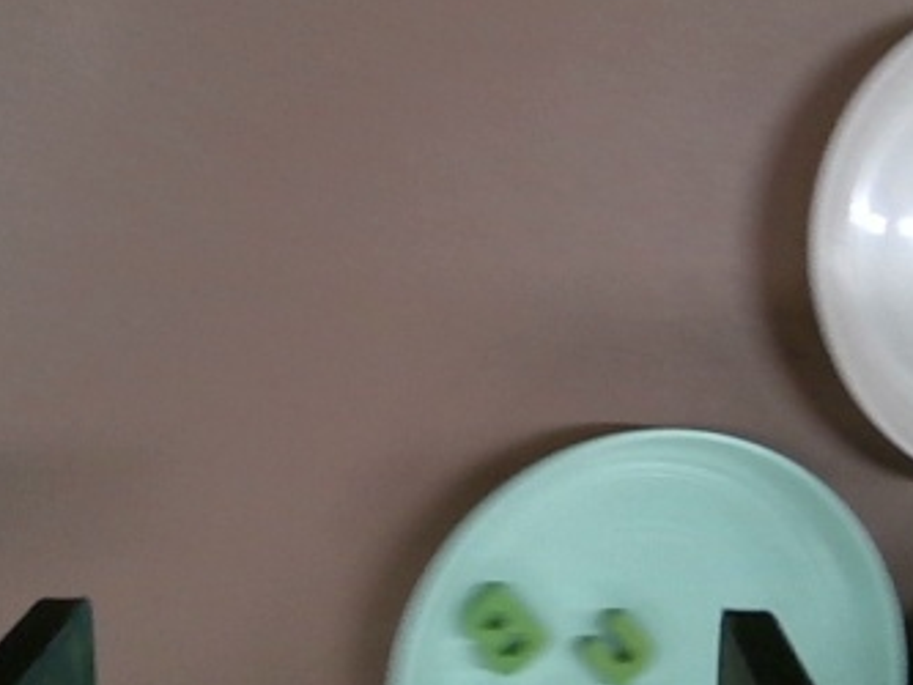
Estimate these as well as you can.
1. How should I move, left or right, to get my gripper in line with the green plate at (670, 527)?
Right, that's it.
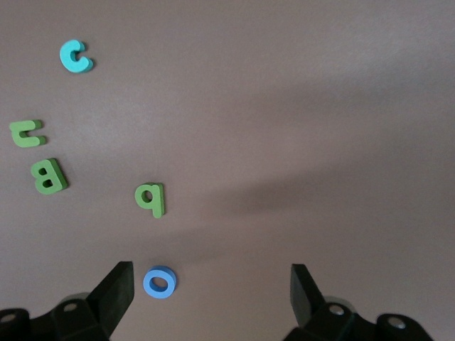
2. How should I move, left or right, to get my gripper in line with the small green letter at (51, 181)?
Left, that's it.
